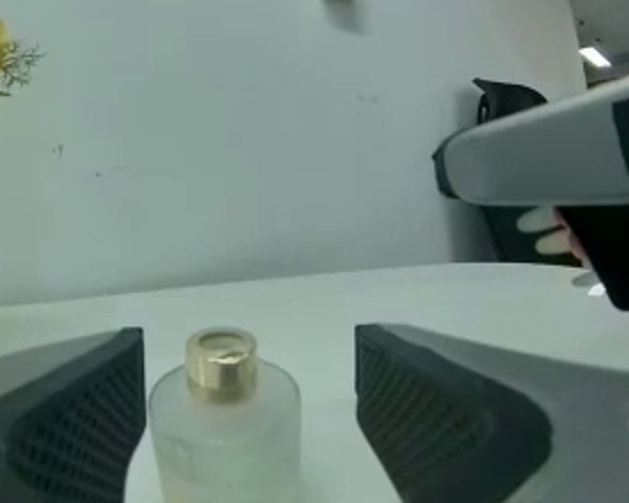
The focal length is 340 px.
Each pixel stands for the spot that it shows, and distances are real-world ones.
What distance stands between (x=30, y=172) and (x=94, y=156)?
0.09 m

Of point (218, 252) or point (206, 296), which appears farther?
point (218, 252)

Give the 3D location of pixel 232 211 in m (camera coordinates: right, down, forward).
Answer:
(-0.131, -0.062, 0.538)

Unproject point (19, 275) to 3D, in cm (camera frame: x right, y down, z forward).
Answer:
(-39.4, 5.4, 37.7)

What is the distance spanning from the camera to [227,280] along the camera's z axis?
55.4 centimetres

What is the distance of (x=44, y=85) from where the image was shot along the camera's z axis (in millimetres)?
343

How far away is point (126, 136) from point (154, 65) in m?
0.12

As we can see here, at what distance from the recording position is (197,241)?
1.685 ft

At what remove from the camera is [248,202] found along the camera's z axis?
1.805ft

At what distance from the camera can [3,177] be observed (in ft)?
1.12

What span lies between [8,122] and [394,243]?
2.409ft

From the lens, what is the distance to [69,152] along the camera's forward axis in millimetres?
385

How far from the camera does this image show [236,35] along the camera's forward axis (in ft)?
1.58

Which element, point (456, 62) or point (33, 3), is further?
point (456, 62)

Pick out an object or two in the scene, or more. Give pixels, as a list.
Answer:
- bottle [225,453]

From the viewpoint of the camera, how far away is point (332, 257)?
0.67 m

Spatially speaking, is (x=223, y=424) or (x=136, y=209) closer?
(x=223, y=424)

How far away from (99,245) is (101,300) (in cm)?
8.1
